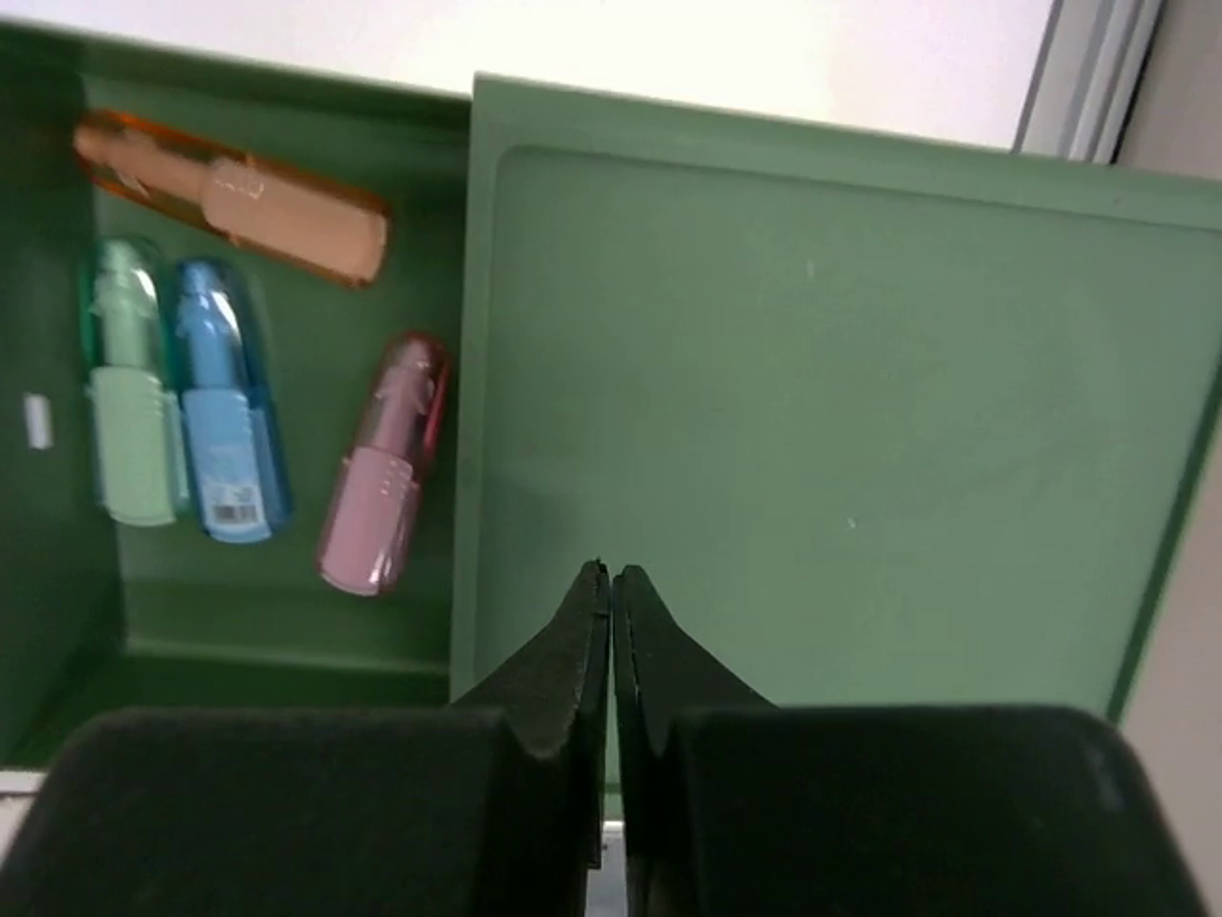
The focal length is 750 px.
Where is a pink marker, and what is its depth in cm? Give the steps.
Position in the image: (363, 549)
Edges: (351, 590), (422, 334)
Apparent size = sqrt((422 - 351)^2 + (590 - 334)^2) = 266 px
True size: about 8.4 cm
Distance = focal length * true size / apparent size = 750 * 8.4 / 266 = 23.7 cm
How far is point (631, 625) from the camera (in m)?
0.107
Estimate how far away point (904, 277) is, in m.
0.174
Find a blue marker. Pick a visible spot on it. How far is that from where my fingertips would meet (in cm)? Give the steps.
Where the fingertips would meet: at (610, 577), depth: about 14.9 cm
Blue marker: at (235, 453), depth: about 22.4 cm
Ahead = object depth - fingertip depth = 22.4 - 14.9 = 7.5 cm
Right of the fingertips: about -11.4 cm
Down from the fingertips: about -2.6 cm
Straight-line distance = sqrt(ahead^2 + right^2 + down^2) = sqrt(7.5^2 + (-11.4)^2 + (-2.6)^2) = 13.9 cm
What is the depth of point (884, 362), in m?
0.180
